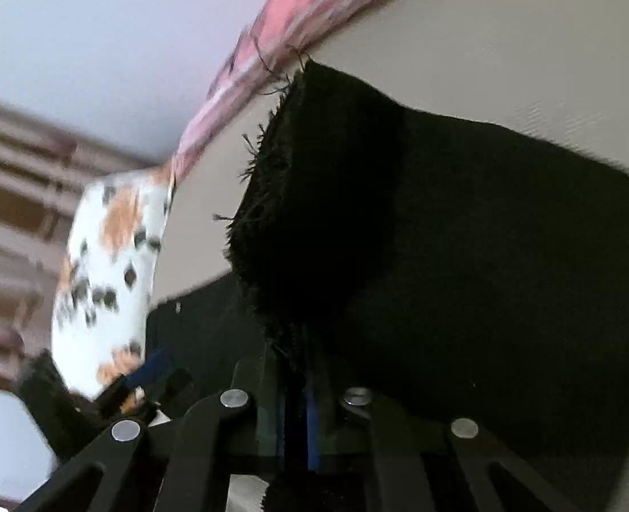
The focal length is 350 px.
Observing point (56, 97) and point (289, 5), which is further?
point (56, 97)

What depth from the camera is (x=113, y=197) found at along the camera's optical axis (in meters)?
0.841

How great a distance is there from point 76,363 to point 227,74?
2.679 ft

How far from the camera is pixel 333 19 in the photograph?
1.177 ft

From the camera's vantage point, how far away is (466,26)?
23.1 centimetres

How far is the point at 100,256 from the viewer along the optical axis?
0.799 meters

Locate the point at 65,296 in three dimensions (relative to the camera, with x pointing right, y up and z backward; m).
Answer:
(-0.709, -0.126, -0.818)

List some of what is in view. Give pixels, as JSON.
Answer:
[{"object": "bed", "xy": [576, 21]}, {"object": "pants", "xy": [406, 250]}]

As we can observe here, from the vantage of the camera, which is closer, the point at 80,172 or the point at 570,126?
the point at 570,126

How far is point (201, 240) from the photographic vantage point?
0.580 metres

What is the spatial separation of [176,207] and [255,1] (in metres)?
0.487

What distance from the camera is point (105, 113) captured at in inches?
35.92

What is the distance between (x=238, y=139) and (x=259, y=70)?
0.125 meters

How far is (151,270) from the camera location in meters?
0.760

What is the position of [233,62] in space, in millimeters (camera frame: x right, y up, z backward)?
(-123, 299, -476)

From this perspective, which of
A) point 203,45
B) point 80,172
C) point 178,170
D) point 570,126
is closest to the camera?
point 570,126

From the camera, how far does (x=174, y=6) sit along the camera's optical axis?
1.746 feet

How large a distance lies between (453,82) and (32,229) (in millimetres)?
1259
